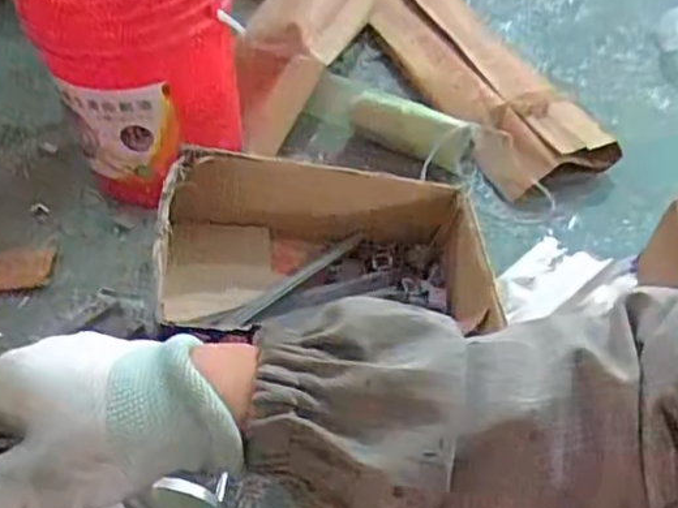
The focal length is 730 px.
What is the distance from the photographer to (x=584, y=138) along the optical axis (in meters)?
1.136

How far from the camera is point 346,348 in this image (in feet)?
0.939

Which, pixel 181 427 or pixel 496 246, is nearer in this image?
pixel 181 427

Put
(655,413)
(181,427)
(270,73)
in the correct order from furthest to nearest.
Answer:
1. (270,73)
2. (655,413)
3. (181,427)

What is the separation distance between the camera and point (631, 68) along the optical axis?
133.6 cm

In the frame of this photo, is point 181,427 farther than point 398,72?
No

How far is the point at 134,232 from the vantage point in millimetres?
1114

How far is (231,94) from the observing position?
1.188 meters

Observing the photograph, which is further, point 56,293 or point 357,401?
point 56,293

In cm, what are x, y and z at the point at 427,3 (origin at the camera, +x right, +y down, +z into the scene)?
(17.7, -50.6, 150.1)

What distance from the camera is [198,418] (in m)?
0.260

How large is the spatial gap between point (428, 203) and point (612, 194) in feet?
1.126

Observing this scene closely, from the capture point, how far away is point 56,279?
3.462ft

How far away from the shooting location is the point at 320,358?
0.278 meters

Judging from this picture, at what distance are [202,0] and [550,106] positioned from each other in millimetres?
564

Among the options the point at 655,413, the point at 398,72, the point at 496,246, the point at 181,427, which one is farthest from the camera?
the point at 398,72

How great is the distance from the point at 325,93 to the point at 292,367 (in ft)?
3.319

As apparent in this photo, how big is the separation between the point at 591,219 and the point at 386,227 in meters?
0.344

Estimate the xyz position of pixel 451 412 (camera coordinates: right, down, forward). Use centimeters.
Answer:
(4.2, 6.0, 27.5)

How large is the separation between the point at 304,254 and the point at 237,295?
0.124m

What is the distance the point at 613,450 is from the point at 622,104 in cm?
112.5

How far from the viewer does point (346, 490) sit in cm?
27.1

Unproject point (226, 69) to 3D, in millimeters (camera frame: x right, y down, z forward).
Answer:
(-177, -287, 1145)
